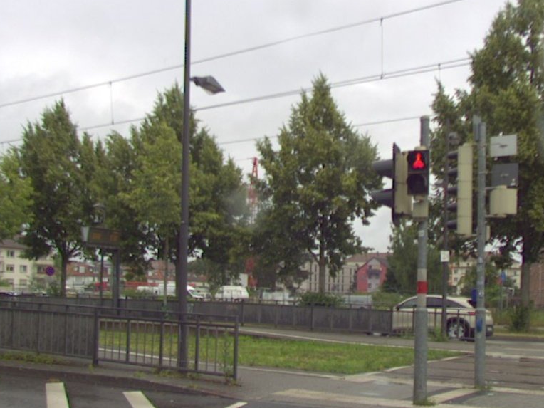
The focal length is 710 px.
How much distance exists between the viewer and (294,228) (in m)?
35.4

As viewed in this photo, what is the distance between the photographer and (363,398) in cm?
920

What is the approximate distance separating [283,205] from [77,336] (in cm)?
2651

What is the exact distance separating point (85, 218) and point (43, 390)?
36.7 m

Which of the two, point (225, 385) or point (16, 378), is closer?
point (225, 385)

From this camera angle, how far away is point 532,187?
2936 cm

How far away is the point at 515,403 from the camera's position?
8948mm

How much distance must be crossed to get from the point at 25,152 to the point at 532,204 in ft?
103

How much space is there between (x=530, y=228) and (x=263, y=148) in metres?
13.2

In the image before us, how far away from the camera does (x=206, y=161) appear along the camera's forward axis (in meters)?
40.4

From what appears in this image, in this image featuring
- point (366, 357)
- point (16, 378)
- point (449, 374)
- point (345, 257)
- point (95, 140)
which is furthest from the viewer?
point (95, 140)

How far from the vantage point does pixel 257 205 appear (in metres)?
38.1

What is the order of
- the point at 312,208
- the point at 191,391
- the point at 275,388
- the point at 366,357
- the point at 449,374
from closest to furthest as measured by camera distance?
1. the point at 191,391
2. the point at 275,388
3. the point at 449,374
4. the point at 366,357
5. the point at 312,208

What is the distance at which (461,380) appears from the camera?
11738 millimetres

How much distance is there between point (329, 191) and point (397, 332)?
1320 centimetres

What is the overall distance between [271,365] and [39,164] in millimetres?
35300

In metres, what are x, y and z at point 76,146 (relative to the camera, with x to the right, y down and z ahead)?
(-12.90, -3.65, 47.41)

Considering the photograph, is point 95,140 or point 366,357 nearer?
point 366,357

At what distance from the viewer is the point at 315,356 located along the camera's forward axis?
52.1 feet

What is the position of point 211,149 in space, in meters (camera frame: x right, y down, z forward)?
(-3.51, -3.02, 41.42)

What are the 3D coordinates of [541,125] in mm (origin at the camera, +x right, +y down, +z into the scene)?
(10798, -2997, 29106)

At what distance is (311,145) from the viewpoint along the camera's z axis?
3489 cm

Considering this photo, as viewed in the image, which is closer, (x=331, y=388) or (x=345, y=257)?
(x=331, y=388)
